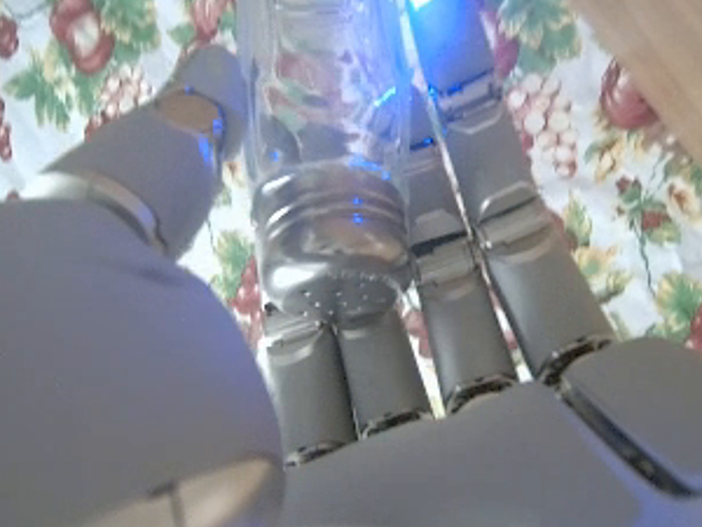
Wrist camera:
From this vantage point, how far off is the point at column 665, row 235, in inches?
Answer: 17.7 in
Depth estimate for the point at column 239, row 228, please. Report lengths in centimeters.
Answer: 54.6 cm
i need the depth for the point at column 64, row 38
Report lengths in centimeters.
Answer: 61.3 cm
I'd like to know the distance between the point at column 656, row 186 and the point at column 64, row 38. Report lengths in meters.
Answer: 0.629 m
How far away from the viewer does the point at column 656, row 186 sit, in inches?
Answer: 17.8 in
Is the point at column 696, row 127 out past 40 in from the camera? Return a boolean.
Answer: False
